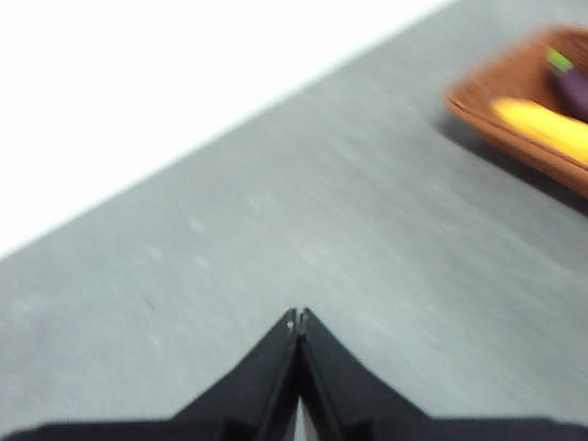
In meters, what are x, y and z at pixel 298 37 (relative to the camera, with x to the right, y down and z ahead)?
(0.007, -0.276, 0.741)

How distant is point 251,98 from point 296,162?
0.167m

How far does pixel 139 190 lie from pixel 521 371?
56.1 cm

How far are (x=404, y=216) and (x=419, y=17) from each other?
44.9 centimetres

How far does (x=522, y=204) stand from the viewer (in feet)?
1.608

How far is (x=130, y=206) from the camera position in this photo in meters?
0.709

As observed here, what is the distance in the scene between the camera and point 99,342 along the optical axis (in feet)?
1.776

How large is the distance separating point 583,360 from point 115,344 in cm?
44.2

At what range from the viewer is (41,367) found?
544 mm

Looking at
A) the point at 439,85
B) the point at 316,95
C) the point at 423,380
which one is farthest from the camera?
the point at 316,95

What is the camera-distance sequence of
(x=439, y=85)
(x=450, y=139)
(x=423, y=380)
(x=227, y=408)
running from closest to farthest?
(x=227, y=408), (x=423, y=380), (x=450, y=139), (x=439, y=85)

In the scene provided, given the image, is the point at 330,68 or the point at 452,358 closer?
the point at 452,358

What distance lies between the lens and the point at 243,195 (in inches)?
25.40

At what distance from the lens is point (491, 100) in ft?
1.796

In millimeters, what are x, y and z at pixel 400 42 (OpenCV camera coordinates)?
(169, -282, 781)

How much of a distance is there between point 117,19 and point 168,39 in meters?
0.068

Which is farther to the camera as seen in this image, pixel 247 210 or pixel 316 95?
pixel 316 95

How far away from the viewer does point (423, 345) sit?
0.417 metres

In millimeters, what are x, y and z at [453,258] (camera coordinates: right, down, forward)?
(154, 36, 470)

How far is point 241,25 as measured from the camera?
0.690m

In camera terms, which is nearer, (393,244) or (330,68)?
(393,244)

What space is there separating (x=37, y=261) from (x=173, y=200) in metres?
0.206

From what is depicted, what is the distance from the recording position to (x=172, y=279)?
0.576 metres
